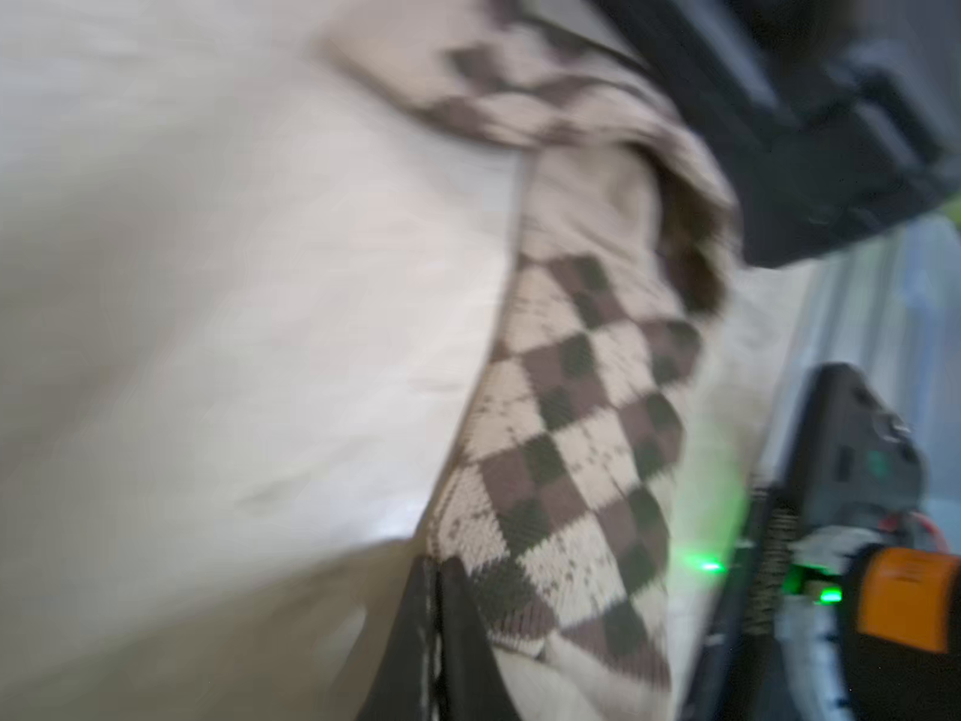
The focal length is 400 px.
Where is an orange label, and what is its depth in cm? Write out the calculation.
Position in the image: (903, 614)
Edges: (900, 644), (917, 551)
Size in the image = √((917 - 900)² + (644 - 551)²) = 95 px
Real size ≈ 2.6 cm
Depth = focal length × real size / size in the image = 400 × 2.6 / 95 = 10.9 cm
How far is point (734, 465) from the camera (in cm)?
15.3
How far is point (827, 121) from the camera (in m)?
0.122
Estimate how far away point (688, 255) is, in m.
0.149
